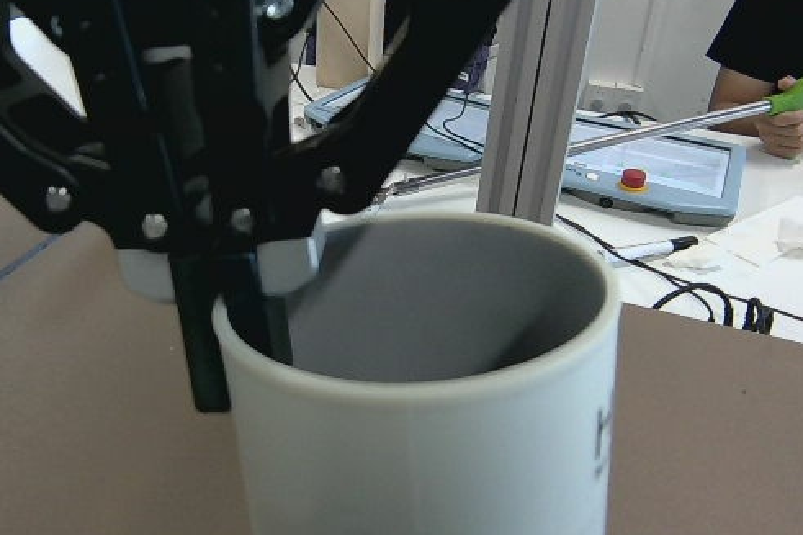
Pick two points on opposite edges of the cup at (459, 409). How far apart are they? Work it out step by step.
Actual size ~ 8.2 cm
Edge pixels: (233, 409), (614, 409)
Size in the image = 614 - 233 = 381 px
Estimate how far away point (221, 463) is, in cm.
47.6
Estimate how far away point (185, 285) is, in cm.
17.4
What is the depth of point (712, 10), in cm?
221.3
